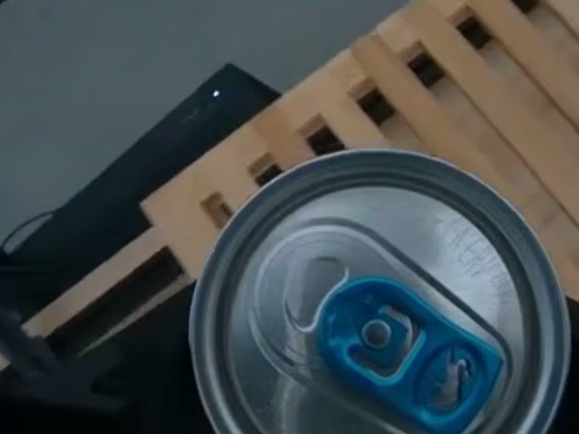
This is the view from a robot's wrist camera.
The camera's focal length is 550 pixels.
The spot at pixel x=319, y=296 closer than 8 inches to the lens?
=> Yes
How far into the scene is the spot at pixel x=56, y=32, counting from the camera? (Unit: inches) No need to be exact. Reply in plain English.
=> From where the picture was taken, the spot at pixel x=56, y=32 is about 53 inches away.
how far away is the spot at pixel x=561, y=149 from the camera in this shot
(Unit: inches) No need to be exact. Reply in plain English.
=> The z-distance from the camera to the spot at pixel x=561, y=149 is 8 inches.
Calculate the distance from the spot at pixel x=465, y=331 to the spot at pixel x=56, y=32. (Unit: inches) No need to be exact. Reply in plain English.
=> The straight-line distance between the spot at pixel x=465, y=331 and the spot at pixel x=56, y=32 is 58 inches.
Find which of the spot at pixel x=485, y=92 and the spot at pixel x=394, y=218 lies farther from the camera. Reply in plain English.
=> Of the spot at pixel x=485, y=92 and the spot at pixel x=394, y=218, the one sitting further away is the spot at pixel x=485, y=92.
